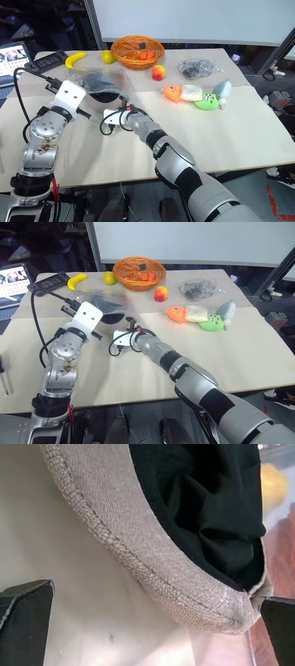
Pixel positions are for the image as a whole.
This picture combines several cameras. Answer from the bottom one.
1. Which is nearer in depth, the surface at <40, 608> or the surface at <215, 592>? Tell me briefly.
Closer: the surface at <40, 608>
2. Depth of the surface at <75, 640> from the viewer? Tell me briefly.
It's about 12 centimeters away.
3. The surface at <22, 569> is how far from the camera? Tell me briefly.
The surface at <22, 569> sits about 10 centimeters away.
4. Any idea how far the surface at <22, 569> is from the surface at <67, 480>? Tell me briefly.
Straight line: 3 centimeters.
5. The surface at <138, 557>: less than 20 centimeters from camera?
yes
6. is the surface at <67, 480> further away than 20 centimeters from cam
no
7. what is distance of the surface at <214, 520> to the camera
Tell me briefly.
15 centimeters or so.
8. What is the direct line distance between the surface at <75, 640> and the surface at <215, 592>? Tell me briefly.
Around 5 centimeters, point to point.
